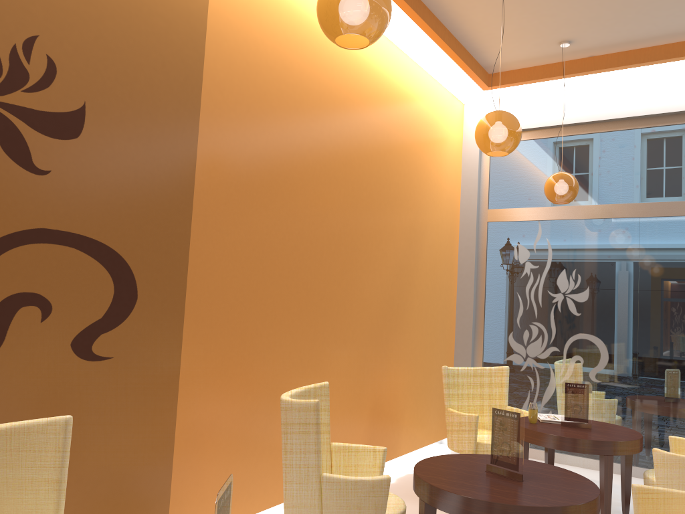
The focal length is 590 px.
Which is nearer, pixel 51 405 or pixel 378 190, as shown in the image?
pixel 51 405

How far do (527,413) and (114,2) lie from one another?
4.18 m

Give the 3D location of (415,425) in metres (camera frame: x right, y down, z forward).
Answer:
(0.71, 1.65, 5.80)

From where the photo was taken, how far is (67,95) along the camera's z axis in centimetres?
272

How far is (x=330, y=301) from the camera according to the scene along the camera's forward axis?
455cm

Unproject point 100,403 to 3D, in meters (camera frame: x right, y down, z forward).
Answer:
(-1.17, 0.71, 2.87)

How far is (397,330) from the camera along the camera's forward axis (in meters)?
5.48

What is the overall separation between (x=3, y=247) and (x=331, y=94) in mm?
2747

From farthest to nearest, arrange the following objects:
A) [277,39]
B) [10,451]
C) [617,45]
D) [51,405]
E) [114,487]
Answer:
[617,45]
[277,39]
[114,487]
[51,405]
[10,451]

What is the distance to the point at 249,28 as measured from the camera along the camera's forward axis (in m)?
3.77

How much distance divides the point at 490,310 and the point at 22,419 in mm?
5021

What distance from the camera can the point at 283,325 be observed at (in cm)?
406

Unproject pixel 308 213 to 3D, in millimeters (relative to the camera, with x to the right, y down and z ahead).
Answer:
(-245, -313, 4310)

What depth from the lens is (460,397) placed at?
5.18m

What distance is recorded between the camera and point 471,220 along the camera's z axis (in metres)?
6.69

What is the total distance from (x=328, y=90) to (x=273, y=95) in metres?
0.67

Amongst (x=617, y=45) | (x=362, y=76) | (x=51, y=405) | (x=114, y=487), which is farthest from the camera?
(x=617, y=45)

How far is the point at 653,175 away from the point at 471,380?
274 cm

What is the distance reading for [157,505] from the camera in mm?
3161

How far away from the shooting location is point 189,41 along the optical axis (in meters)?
3.34

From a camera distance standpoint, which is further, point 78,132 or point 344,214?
point 344,214

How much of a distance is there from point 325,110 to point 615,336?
367cm

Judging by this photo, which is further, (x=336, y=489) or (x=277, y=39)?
(x=277, y=39)
